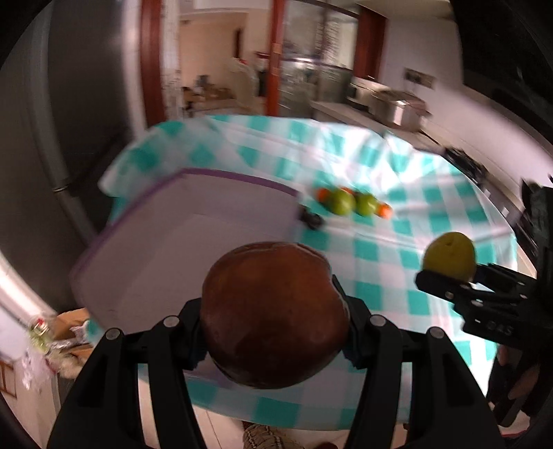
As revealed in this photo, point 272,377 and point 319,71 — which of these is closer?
point 272,377

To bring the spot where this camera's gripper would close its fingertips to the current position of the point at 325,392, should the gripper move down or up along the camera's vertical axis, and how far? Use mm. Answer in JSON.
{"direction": "down", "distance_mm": 184}

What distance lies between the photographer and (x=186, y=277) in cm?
33.5

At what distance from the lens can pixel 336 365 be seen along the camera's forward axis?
0.797ft

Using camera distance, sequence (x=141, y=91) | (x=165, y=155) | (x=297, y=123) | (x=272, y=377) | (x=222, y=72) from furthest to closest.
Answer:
(x=222, y=72), (x=141, y=91), (x=297, y=123), (x=165, y=155), (x=272, y=377)

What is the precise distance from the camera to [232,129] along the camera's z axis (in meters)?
0.54

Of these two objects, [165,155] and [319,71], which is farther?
[319,71]

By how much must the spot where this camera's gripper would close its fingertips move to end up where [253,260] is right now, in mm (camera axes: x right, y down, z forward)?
(-8, -22, -48)

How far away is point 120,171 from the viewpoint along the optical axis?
32.7 cm

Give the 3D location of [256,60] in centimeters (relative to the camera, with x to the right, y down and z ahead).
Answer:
(-40.4, -365.2, 360.4)

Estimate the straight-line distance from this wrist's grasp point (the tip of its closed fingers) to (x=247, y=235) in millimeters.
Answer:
288

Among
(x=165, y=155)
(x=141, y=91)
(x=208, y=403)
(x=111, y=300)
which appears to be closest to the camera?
(x=208, y=403)

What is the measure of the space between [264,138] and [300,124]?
108mm

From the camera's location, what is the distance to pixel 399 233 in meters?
0.46

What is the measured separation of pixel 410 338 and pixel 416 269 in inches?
15.59

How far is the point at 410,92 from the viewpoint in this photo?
0.98 m

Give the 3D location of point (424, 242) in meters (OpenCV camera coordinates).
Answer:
(0.368, 0.038, 0.434)

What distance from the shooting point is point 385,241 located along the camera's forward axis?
1.426 ft

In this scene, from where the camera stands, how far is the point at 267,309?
0.07 meters

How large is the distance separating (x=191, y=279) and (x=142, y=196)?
174 mm

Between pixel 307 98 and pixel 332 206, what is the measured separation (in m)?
1.37

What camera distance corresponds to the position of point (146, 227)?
34.9 centimetres

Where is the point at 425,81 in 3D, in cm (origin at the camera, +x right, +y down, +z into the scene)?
(93.9, -90.9, 83.6)

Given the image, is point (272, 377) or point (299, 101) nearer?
point (272, 377)

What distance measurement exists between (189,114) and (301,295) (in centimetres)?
468.8

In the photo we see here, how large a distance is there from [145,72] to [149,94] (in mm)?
135

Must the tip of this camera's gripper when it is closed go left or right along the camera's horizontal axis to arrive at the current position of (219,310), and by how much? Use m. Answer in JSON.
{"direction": "left", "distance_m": 0.020}
